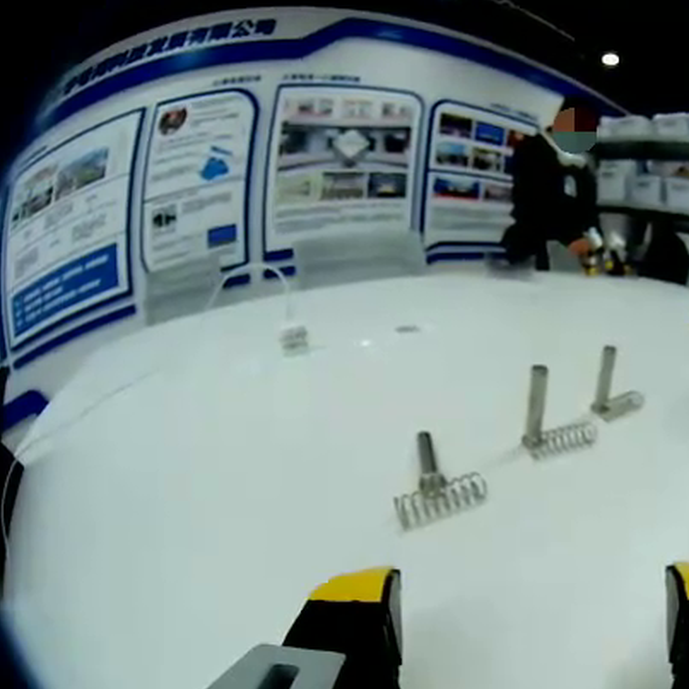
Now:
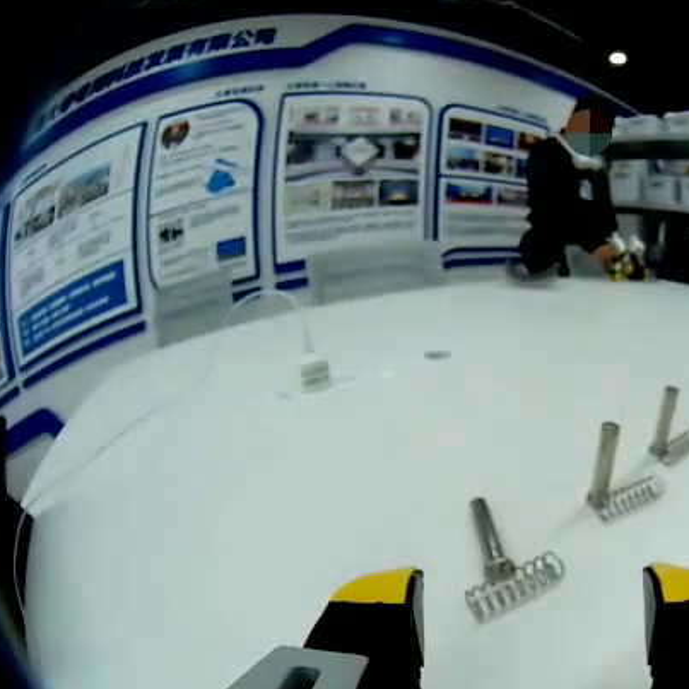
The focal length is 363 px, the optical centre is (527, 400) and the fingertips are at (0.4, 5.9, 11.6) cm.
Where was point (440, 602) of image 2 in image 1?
[373, 518]
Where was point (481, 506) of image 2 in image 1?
[425, 439]
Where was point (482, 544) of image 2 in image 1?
[423, 470]
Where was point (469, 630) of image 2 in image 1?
[395, 533]
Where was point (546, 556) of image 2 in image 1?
[472, 476]
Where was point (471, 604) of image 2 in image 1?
[398, 511]
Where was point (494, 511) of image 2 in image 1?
[436, 443]
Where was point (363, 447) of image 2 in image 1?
[329, 397]
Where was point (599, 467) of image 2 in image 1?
[531, 410]
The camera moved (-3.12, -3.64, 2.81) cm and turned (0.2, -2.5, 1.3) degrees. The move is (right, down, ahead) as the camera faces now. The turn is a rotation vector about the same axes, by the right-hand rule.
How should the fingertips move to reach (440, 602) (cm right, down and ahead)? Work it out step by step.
In image 1: (373, 518)
Lens distortion: too large to triangulate
Depth by eye: about 15.8 cm
Right of the camera: about -4.4 cm
Down from the camera: about 10.1 cm
From the fingertips = (right, down, depth) - fingertips = (-4.4, 10.1, 15.8) - (0.4, 5.9, 11.6) = (-4.8, 4.2, 4.2) cm
Would closing now pinch that exact spot? no
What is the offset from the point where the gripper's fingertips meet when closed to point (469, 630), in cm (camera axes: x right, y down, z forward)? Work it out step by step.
In image 1: (395, 533)
Lens distortion: too large to triangulate
Depth by eye: about 14.5 cm
Right of the camera: about -2.7 cm
Down from the camera: about 10.8 cm
From the fingertips = (right, down, depth) - fingertips = (-2.7, 10.8, 14.5) - (0.4, 5.9, 11.6) = (-3.1, 4.9, 2.9) cm
Would closing now pinch that exact spot? no
